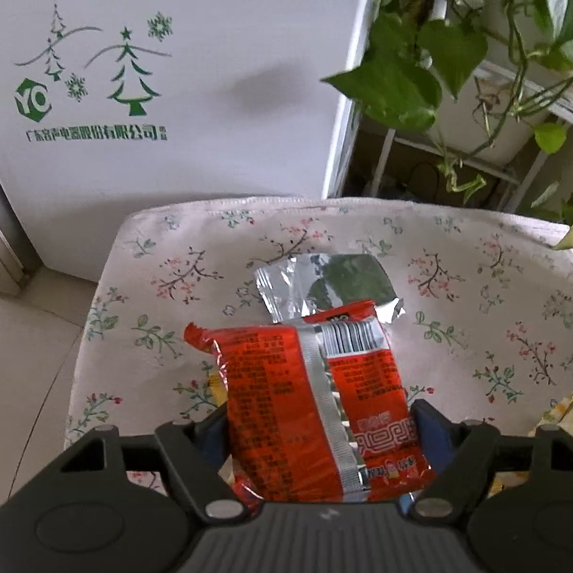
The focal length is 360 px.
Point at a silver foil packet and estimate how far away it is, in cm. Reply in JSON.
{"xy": [305, 285], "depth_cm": 22.2}
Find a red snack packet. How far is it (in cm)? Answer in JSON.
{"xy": [321, 422], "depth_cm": 12.4}
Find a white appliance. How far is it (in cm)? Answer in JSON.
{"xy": [109, 110], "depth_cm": 24.0}
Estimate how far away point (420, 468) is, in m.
0.125
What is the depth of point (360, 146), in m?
0.527
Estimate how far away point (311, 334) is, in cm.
14.1
